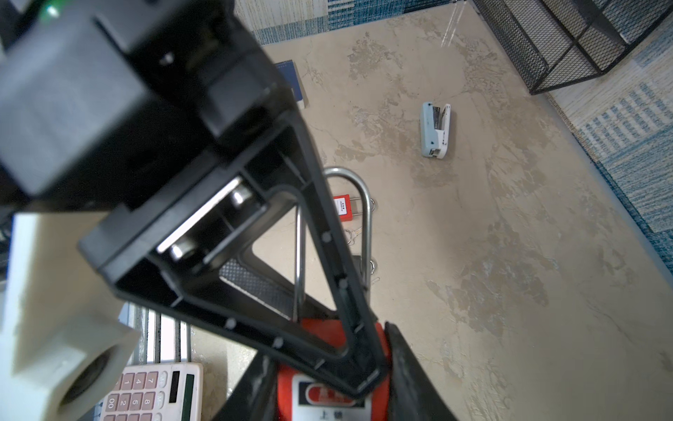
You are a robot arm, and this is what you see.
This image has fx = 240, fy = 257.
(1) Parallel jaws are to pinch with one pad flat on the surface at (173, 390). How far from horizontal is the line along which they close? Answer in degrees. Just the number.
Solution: 82
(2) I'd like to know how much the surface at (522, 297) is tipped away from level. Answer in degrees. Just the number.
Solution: 0
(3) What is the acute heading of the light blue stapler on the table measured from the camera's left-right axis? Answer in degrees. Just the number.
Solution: 85
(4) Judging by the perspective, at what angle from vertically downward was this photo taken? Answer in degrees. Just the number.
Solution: 21
